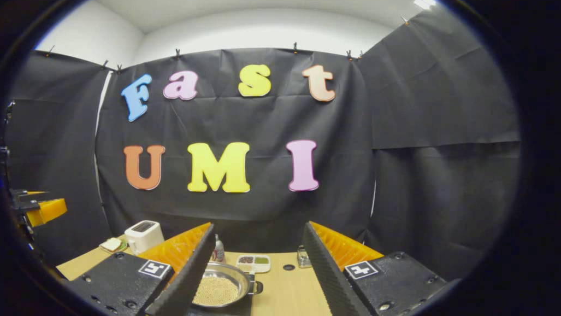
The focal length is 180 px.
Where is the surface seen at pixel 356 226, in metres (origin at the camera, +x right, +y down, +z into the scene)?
(0.490, 0.480, 0.959)

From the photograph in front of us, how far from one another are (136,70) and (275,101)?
121.0cm

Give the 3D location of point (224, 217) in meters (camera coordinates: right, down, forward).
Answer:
(-0.307, 0.387, 0.912)

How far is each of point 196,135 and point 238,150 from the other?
0.280 meters

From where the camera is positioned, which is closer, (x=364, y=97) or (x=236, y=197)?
(x=236, y=197)

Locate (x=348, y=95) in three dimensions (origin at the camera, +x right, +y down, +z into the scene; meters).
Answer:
(0.465, -0.463, 1.044)

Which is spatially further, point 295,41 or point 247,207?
point 295,41

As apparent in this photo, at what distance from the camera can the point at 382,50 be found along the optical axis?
2.447 ft

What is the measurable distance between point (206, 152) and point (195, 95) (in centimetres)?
44.0

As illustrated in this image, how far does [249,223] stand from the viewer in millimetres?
921

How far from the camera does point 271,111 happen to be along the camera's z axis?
1027 mm

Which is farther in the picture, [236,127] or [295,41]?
[295,41]

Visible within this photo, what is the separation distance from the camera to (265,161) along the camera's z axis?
38.72 inches

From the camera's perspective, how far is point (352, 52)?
1147mm

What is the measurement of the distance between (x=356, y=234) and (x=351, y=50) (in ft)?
5.251

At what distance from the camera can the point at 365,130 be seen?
101.8 centimetres

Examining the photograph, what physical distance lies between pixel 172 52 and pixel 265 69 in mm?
858

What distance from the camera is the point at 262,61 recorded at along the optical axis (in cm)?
106.8

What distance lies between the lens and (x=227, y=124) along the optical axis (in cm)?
99.4

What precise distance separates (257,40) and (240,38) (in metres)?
0.146

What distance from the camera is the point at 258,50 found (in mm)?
1073
